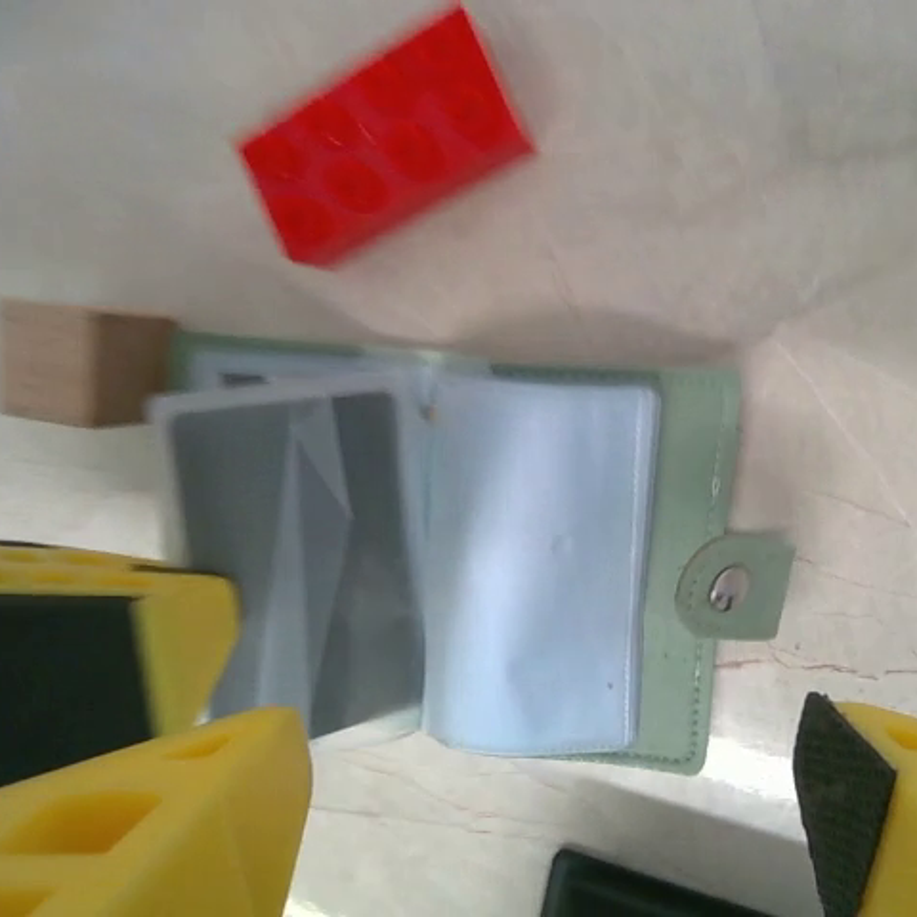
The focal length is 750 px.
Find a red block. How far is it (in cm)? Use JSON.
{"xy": [384, 134], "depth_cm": 17.0}
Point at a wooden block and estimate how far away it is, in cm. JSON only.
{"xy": [75, 363], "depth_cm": 18.4}
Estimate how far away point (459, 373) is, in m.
0.19
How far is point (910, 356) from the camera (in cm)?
17.0
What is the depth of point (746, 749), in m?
0.19
